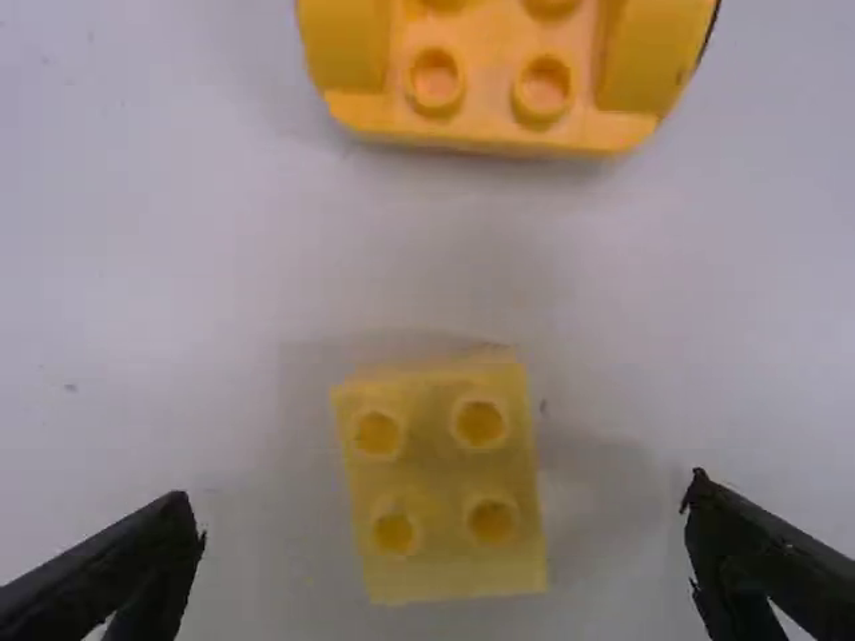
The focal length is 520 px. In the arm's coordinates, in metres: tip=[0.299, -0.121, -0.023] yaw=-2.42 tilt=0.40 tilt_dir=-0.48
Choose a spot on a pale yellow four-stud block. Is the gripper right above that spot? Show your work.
Pale yellow four-stud block: pixel (440, 468)
Where the gripper would land: (441, 514)
Error right in the picture: about 0.001 m
Error up in the picture: about 0.011 m
Picture right, in the arm's axes = (cos(yaw), sin(yaw)) = (cos(-2.42), sin(-2.42)) = (-0.751, -0.661)
Picture up, in the arm's axes = (-sin(yaw), cos(yaw)) = (0.661, -0.751)
Move = error right * picture right + error up * picture up = 0.001 * (-0.751, -0.661) + 0.011 * (0.661, -0.751) = (0.007, -0.009) m
Goal = tip + move = (0.299, -0.121) + (0.007, -0.009) = (0.306, -0.130) m
Length of the move = sqrt(0.007^2 + (-0.009)^2) = 0.011 m
Lined up (within 0.02 m)? 0.011 < 0.02, so yes
